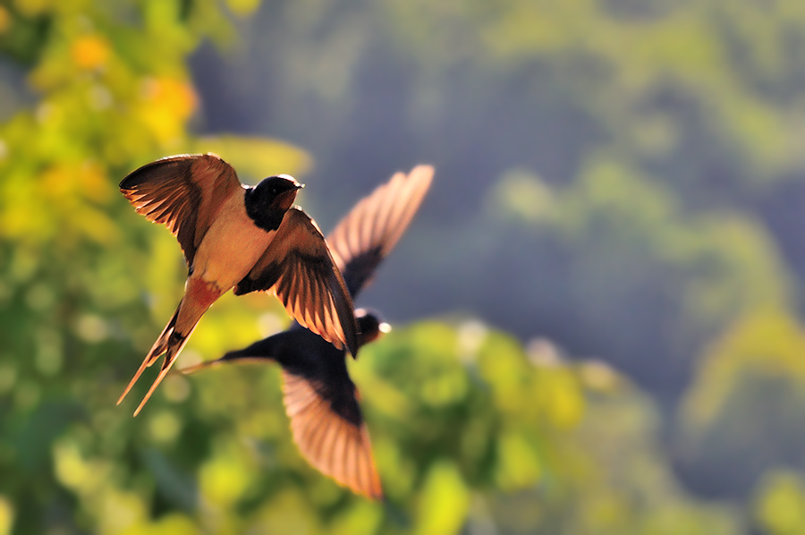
**Could you estimate how far the barn swallow at x=325, y=361 is from the camera in inches?**
25.3

